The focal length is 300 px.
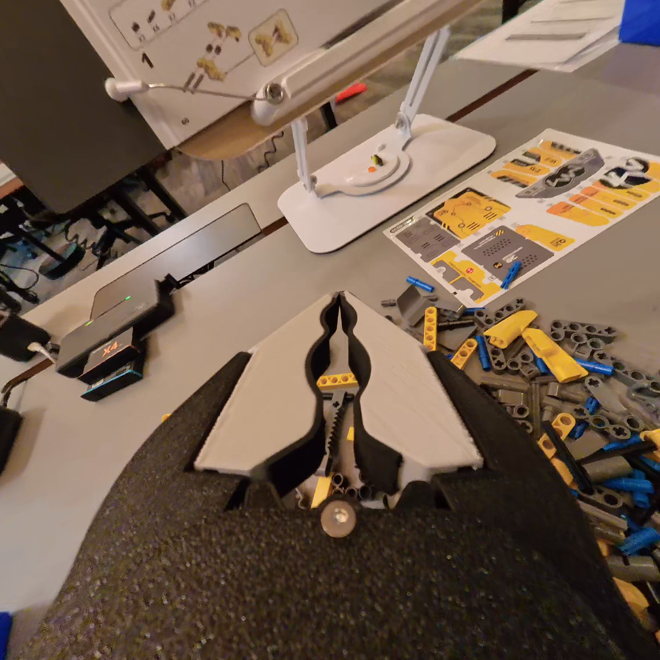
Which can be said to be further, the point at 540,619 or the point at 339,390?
the point at 339,390

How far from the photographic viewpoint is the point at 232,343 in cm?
28.5

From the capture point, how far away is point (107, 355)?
0.305 meters

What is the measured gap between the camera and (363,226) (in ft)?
1.003

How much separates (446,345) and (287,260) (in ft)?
0.642

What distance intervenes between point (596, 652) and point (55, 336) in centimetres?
55.5

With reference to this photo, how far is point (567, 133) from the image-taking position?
0.273 metres

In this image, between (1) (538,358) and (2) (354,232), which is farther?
(2) (354,232)

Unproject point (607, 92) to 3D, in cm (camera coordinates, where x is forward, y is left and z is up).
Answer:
(28.4, -27.6, 23.5)

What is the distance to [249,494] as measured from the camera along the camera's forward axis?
0.197 feet

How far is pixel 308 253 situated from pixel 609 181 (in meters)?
0.260

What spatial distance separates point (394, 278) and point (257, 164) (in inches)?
100.83

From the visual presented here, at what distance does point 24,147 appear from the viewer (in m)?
0.181

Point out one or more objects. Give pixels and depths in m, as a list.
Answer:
- white book stand (387,196): 0.318 m
- black toothed rack (338,414): 0.197 m
- sticker sheet (534,215): 0.235 m
- open instruction booklet (223,24): 0.172 m
- yellow beam (337,381): 0.211 m

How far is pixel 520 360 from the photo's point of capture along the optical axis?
0.564 ft

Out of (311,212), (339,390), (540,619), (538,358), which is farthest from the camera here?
(311,212)

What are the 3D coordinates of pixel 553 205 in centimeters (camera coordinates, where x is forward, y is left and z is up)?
(23.5, -18.1, 10.1)

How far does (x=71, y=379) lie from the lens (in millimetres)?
347
